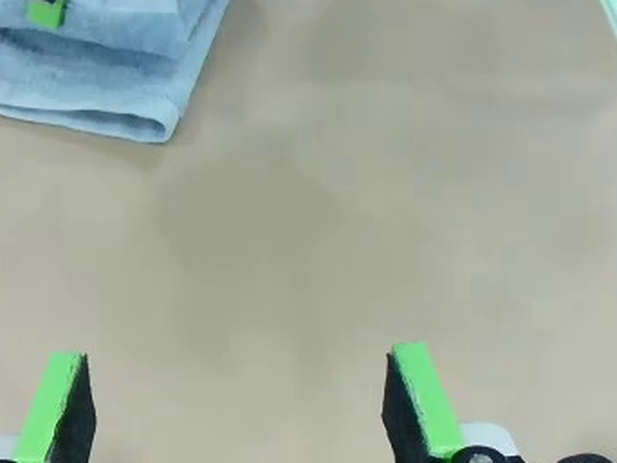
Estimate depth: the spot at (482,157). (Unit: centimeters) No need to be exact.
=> About 44 centimeters from the camera.
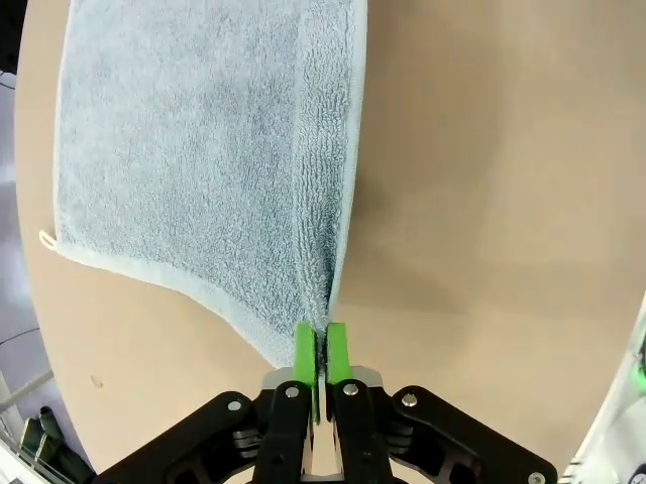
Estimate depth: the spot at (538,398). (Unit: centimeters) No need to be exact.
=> About 23 centimeters from the camera.
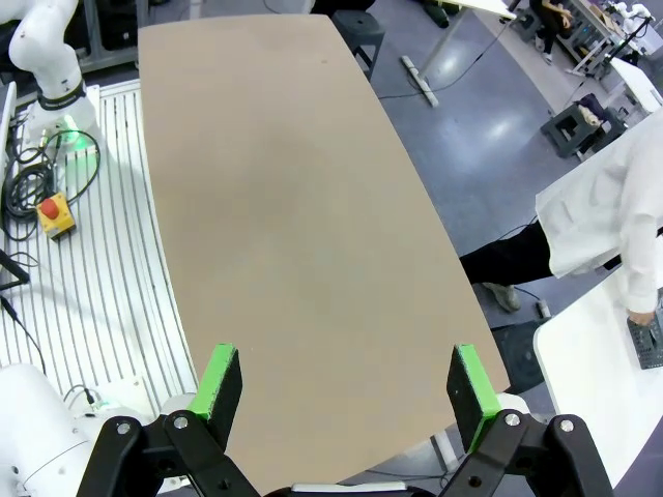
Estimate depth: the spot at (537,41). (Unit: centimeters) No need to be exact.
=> About 350 centimeters from the camera.
